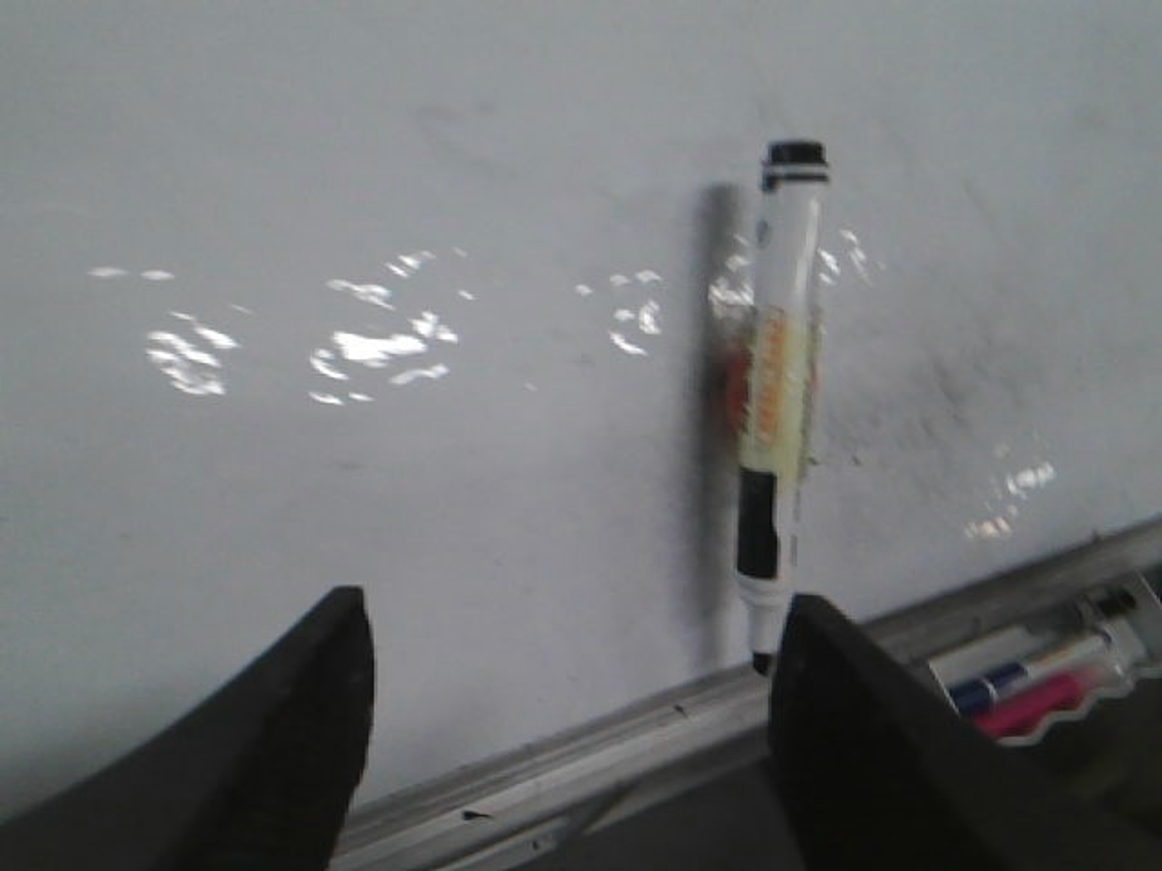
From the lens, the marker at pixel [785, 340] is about 8.6 inches away.
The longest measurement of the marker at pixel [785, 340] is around 5.3 inches.
